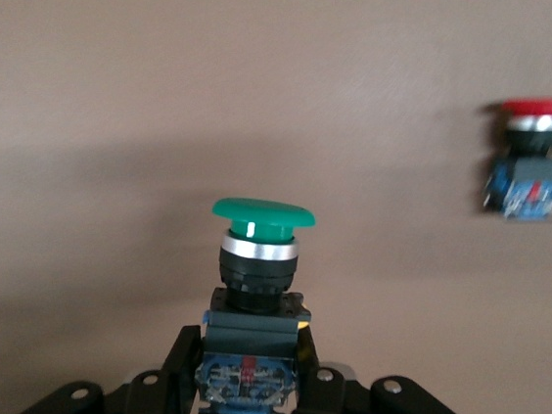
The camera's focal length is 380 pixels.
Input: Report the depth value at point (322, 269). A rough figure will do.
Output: About 28 centimeters.
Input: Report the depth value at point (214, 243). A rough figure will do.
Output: About 28 centimeters.
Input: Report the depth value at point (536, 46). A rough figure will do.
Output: About 25 centimeters.
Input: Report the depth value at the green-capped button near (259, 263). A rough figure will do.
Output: About 13 centimeters.
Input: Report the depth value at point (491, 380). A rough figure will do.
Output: About 30 centimeters.
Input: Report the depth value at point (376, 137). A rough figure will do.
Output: About 26 centimeters.
